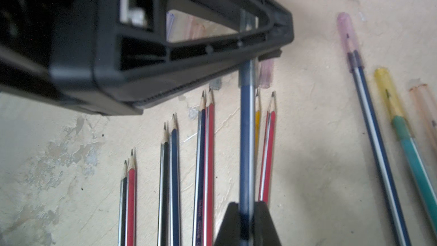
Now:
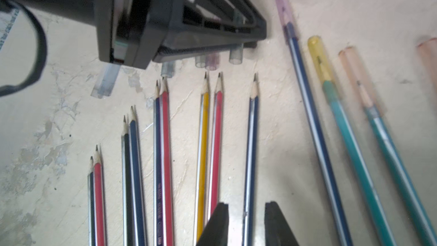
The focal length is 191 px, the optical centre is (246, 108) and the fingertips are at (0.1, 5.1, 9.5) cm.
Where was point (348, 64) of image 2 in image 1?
[422, 102]
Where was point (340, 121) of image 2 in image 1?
[413, 161]
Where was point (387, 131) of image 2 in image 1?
out of view
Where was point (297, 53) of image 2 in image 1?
[364, 83]
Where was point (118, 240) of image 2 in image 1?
out of view
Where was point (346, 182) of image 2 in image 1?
[416, 228]
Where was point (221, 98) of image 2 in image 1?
[273, 118]
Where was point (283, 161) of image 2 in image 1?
[341, 194]
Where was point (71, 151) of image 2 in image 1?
[102, 151]
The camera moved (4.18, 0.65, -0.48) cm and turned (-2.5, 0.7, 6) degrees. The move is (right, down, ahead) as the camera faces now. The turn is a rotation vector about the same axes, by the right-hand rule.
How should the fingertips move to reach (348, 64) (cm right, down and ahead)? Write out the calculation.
Match in image 1: (422, 102)
Lens distortion: small
With the camera's turn undone = (422, 102) rotated by (2.5, -0.7, -6) degrees = (416, 76)
Disparity in x = 416 − 348 = 68 px
Pixels from centre = 416 − 246 = 170 px
Depth = (focal length × move right − pixels from centre × move ahead) / disparity = (191 × 4.18 − 170 × (-0.48)) / 68 = (798.38 − (-81.6)) / 68 = 879.98 / 68 = 12.9 cm
Right of the camera ≈ 6.9 cm
Down from the camera ≈ -2.7 cm
Offset = (right, down, depth) − fingertips = (6.9, -2.7, 12.9) − (0.1, 5.1, 9.5) = (6.8, -7.8, 3.4) cm
Would the fingertips close on that exact spot? no
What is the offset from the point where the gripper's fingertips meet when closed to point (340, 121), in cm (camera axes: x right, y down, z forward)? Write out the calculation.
Match in image 1: (413, 161)
Lens distortion: small
With the camera's turn undone = (413, 161) rotated by (2.5, -0.7, -6) degrees = (412, 134)
Disparity in x = 412 − 340 = 72 px
Pixels from centre = 412 − 246 = 166 px
Depth = (focal length × move right − pixels from centre × move ahead) / disparity = (191 × 4.18 − 166 × (-0.48)) / 72 = (798.38 − (-79.68)) / 72 = 878.06 / 72 = 12.2 cm
Right of the camera = (x − centre x) × depth / focal length = (340 − 246) × 12.2 / 191 = 6.0 cm
Down from the camera = (y − centre y) × depth / focal length = (121 − 108) × 12.2 / 191 = 0.8 cm
Offset = (right, down, depth) − fingertips = (6.0, 0.8, 12.2) − (0.1, 5.1, 9.5) = (5.9, -4.3, 2.7) cm
Would the fingertips close on that exact spot? no
